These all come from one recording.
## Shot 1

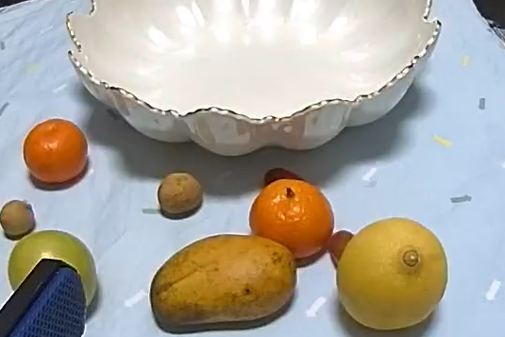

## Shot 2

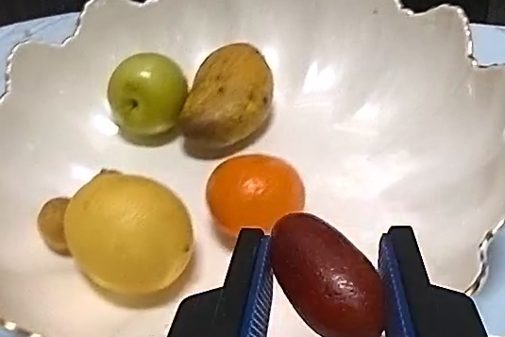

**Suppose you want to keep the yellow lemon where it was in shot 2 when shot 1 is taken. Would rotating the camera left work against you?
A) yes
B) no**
A

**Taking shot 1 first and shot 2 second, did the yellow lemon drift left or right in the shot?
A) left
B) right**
A

